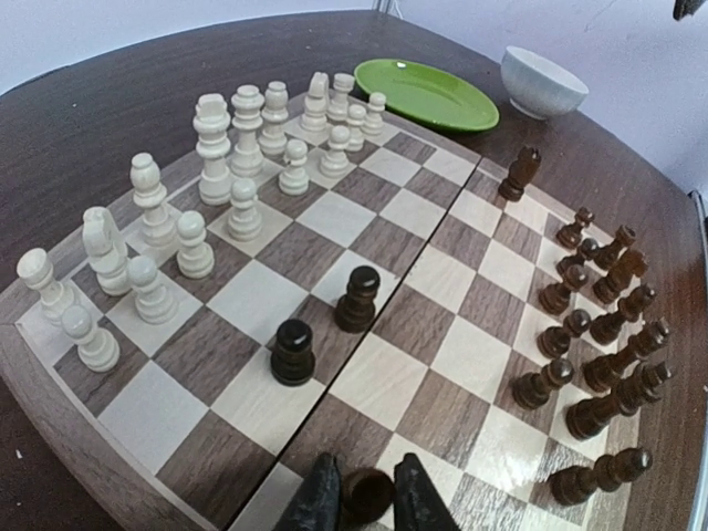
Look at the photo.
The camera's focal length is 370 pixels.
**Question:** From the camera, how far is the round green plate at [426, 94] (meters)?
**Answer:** 0.354 meters

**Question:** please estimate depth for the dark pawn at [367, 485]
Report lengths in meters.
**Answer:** 0.081 meters

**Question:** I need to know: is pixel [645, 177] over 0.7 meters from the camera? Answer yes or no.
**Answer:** no

